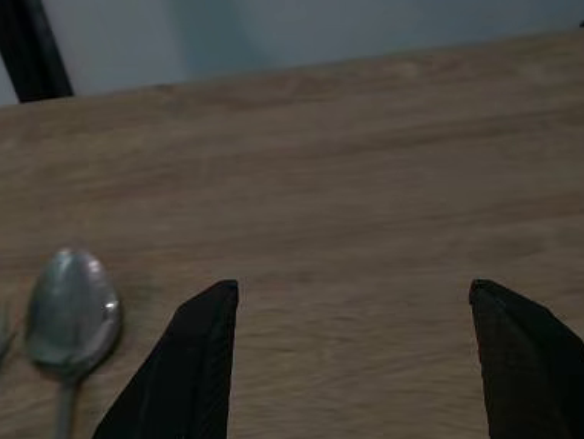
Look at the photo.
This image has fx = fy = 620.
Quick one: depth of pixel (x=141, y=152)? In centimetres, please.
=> It's 41.4 cm away.
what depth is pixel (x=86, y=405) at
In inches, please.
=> Close to 9.0 in.
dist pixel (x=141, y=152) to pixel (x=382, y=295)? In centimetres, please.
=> It comes to 22.6 cm.
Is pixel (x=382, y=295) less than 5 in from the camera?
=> no
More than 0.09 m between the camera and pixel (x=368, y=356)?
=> yes
